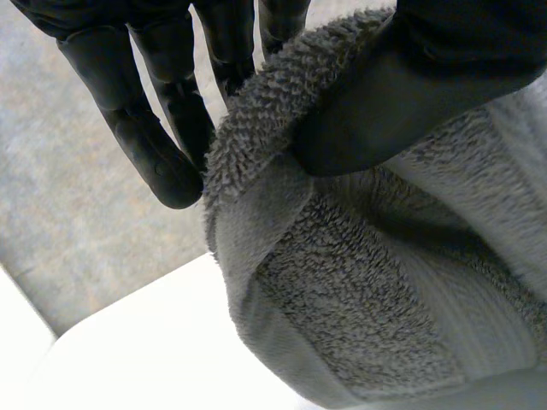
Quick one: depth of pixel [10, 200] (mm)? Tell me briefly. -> Pixel [10, 200] appears at a camera distance of 593 millimeters.
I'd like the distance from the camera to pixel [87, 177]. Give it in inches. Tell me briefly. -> The distance from the camera to pixel [87, 177] is 24.4 inches.
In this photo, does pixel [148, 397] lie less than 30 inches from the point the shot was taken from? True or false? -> True.
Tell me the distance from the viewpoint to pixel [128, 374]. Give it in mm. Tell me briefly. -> In camera coordinates, pixel [128, 374] has a depth of 417 millimeters.
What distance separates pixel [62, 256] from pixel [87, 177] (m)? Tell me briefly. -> Between pixel [62, 256] and pixel [87, 177], the distance is 0.160 meters.
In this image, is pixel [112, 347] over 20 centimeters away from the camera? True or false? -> True.
